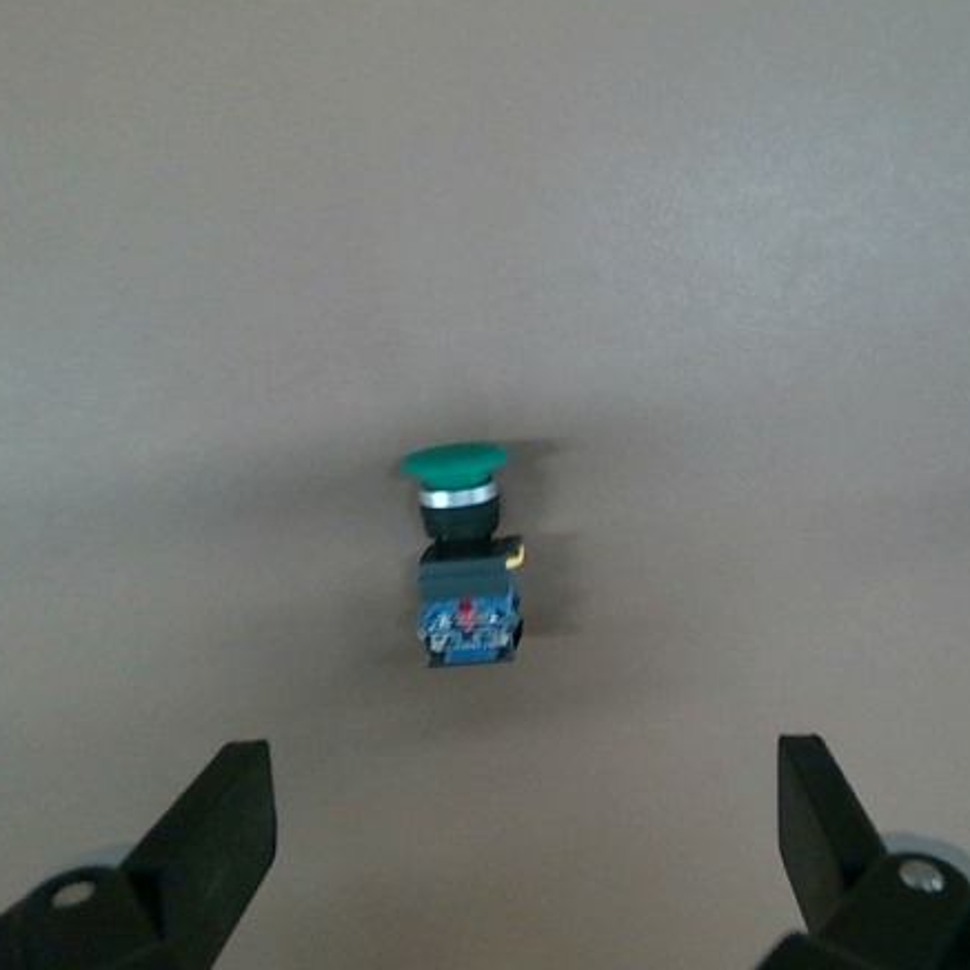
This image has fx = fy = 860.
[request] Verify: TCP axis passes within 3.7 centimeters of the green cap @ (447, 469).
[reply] No
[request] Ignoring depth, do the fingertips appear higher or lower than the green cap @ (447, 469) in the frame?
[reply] Lower.
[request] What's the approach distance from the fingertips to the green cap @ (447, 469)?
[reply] About 15.2 centimeters.
